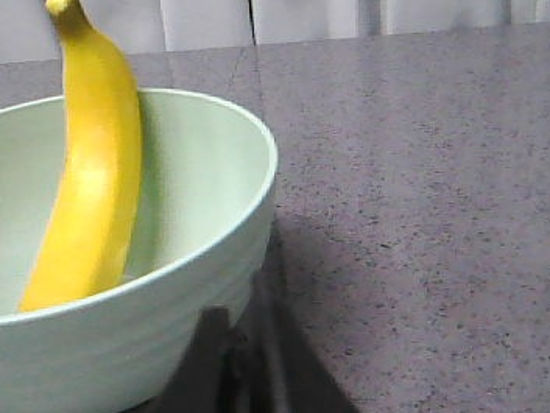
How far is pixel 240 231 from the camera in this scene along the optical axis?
0.930 ft

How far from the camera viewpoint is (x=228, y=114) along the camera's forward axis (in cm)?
38.0

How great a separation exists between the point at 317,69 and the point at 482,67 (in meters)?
0.14

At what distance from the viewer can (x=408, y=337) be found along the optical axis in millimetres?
368

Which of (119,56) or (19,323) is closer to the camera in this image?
(19,323)

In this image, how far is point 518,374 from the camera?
1.126 feet

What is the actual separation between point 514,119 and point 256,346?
494mm

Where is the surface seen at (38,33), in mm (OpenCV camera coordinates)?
(-242, -176, 763)

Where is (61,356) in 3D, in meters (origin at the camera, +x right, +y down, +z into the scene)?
(-0.072, 0.050, 0.261)

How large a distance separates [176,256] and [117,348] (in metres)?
0.14

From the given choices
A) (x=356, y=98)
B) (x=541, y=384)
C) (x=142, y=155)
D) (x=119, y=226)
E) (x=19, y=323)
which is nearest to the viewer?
(x=19, y=323)

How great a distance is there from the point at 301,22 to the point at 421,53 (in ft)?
0.41

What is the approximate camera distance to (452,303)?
0.39 meters

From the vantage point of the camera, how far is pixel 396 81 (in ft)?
2.09

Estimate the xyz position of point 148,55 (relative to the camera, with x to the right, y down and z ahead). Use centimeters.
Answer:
(-12.7, -15.2, 75.8)

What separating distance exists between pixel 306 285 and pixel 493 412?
0.12m

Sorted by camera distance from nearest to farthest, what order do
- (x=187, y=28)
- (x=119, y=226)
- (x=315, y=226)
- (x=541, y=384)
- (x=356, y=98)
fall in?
(x=541, y=384)
(x=119, y=226)
(x=315, y=226)
(x=356, y=98)
(x=187, y=28)

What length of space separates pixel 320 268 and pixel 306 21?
0.38m

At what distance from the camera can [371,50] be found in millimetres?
704

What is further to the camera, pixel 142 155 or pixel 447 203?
pixel 447 203

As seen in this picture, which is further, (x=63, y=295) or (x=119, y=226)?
(x=119, y=226)

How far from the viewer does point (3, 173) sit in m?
0.41

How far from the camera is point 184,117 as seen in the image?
1.320 feet
